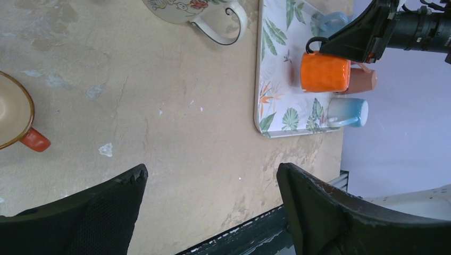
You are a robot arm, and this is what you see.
> Is the handle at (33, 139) at a smaller or larger distance from the camera than the orange mug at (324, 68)? Say closer or farther.
closer
> Does a 16 centimetres forward stroke of the gripper carry the fingertips past the leaf-print tray at (290, 110)? Answer yes or no.
No
> In the camera view, which horizontal direction from the handle is the gripper in?
right
> Compared to the leaf-print tray at (290, 110), is the handle more to the left or to the right in this photo?
left
> For a robot that picked up the handle, which way would it carry it to reach the orange mug, left or right in the frame?
right
